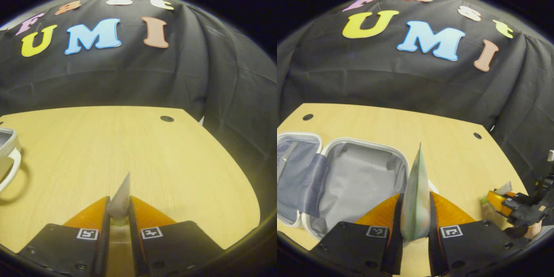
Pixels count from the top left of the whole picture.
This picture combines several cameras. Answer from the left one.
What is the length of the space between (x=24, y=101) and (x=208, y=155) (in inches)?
41.79

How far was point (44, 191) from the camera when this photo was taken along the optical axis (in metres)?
0.162

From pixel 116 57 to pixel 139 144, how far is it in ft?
1.942

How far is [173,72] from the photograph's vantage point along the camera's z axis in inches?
24.33

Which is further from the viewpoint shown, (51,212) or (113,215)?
(51,212)

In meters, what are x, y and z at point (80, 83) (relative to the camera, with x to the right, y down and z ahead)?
(-0.323, -0.372, 0.595)

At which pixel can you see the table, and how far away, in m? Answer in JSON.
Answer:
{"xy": [121, 138], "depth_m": 0.332}

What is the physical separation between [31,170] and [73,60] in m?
0.703

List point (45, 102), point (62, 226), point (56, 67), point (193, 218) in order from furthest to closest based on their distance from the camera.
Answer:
point (45, 102) → point (56, 67) → point (193, 218) → point (62, 226)

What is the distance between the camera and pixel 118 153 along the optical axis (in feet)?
0.923

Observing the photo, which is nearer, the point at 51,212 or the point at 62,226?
the point at 62,226

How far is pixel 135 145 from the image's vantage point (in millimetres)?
314

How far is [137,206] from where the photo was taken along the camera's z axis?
11.3 centimetres

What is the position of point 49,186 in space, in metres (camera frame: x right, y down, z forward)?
(-0.169, 0.108, 0.174)

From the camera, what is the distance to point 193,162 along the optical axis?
273 millimetres

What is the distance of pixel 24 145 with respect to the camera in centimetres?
25.4

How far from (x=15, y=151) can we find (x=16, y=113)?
584 mm

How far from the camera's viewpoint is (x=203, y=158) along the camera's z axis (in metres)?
0.289

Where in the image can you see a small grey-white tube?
(122,190)
